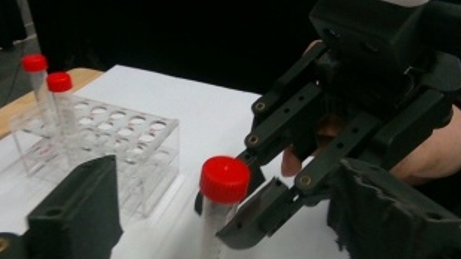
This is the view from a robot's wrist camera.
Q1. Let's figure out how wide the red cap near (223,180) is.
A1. Approximately 2.1 centimetres

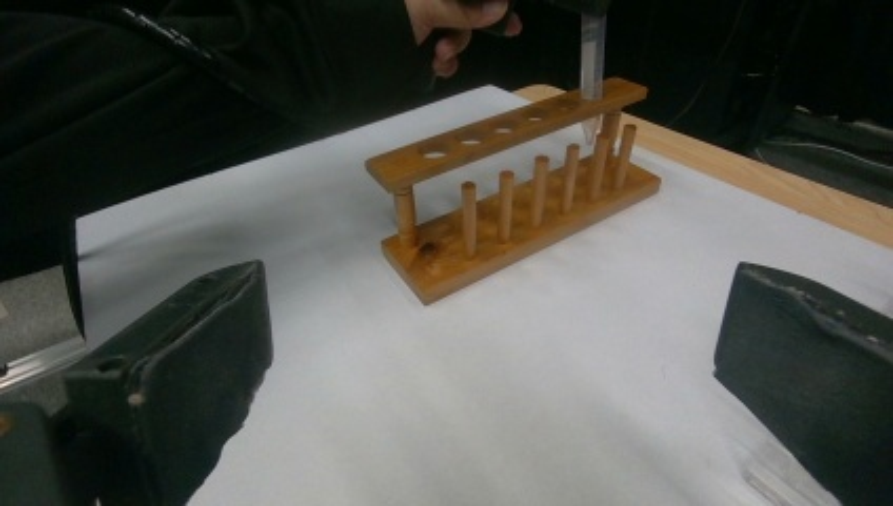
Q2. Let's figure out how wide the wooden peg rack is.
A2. Approximately 10.2 centimetres

